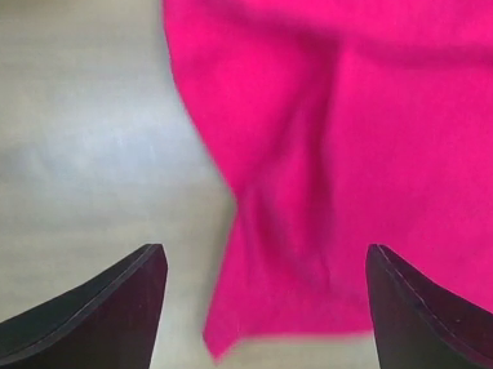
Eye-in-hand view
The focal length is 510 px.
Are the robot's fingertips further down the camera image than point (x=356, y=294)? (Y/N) N.
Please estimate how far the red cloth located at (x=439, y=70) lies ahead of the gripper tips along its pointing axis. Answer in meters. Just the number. 0.126
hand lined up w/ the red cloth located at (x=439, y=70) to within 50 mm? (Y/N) N.
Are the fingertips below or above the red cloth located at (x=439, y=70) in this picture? Below.
